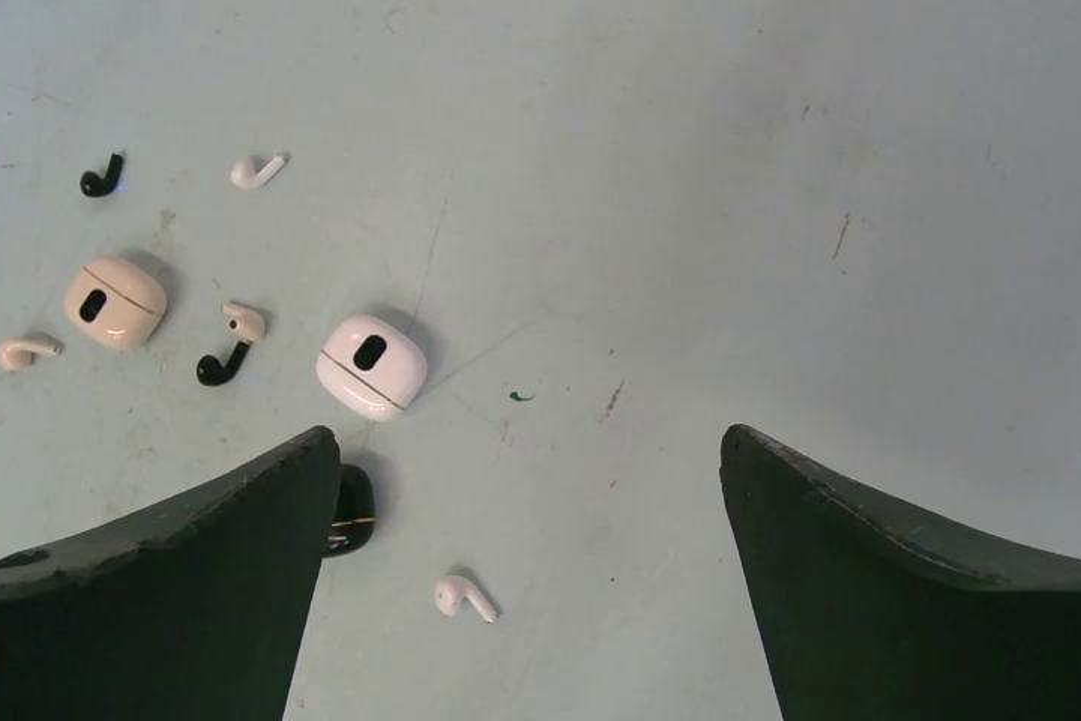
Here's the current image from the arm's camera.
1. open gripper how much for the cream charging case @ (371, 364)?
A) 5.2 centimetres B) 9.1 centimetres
A
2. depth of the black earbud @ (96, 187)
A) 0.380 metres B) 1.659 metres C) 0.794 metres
A
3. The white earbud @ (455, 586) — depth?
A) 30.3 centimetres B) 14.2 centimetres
A
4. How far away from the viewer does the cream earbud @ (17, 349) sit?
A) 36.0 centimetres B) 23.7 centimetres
A
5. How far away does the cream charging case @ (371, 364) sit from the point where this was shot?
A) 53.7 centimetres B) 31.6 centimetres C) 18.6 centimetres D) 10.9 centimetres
B
